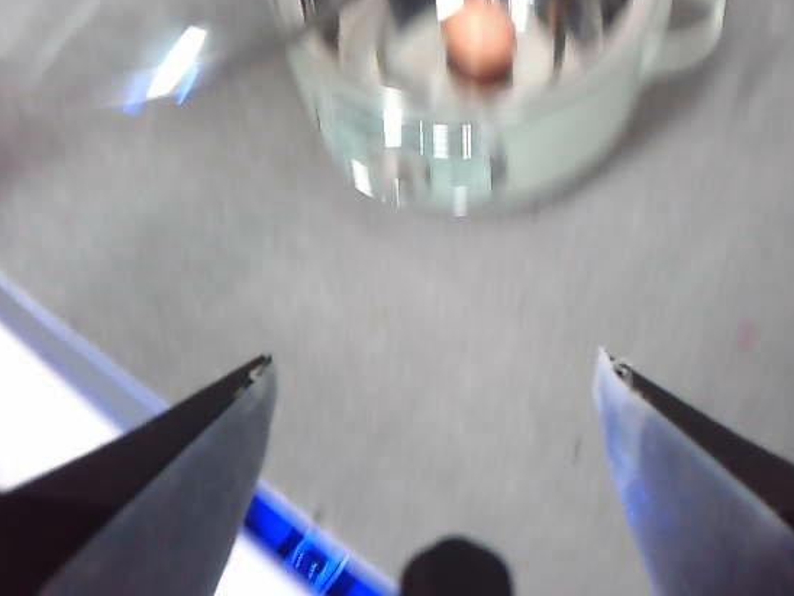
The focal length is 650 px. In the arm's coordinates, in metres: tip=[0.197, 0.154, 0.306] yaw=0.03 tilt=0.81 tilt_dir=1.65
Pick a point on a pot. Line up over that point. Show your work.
Pot: at (552, 118)
Going straight down, the gripper lands at: (469, 492)
Error right in the image ≈ 0.049 m
Error up in the image ≈ 0.182 m
Image right, in the arm's axes = (cos(yaw), sin(yaw)) = (cos(0.03), sin(0.03)) = (1.000, 0.030)
Image up, in the arm's axes = (-sin(yaw), cos(yaw)) = (-0.030, 1.000)
Move = error right · image right + error up · image up = 0.049 · (1.000, 0.030) + 0.182 · (-0.030, 1.000) = (0.044, 0.183) m
Goal = tip + move = (0.197, 0.154) + (0.044, 0.183) = (0.241, 0.337) m
Distance to move = √(0.044² + 0.183²) = 0.188 m
Lined up before the move (within 0.02 m)? 0.188 ≥ 0.02, so no
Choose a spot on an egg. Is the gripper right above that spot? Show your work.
Egg: at (478, 38)
Going straight down, the gripper lands at: (469, 492)
Error right in the image ≈ 0.011 m
Error up in the image ≈ 0.300 m
Image right, in the arm's axes = (cos(yaw), sin(yaw)) = (cos(0.03), sin(0.03)) = (1.000, 0.030)
Image up, in the arm's axes = (-sin(yaw), cos(yaw)) = (-0.030, 1.000)
Move = error right · image right + error up · image up = 0.011 · (1.000, 0.030) + 0.300 · (-0.030, 1.000) = (0.002, 0.300) m
Goal = tip + move = (0.197, 0.154) + (0.002, 0.300) = (0.199, 0.454) m
Distance to move = √(0.002² + 0.300²) = 0.300 m
Lined up (within 0.02 m)? 0.300 ≥ 0.02, so no
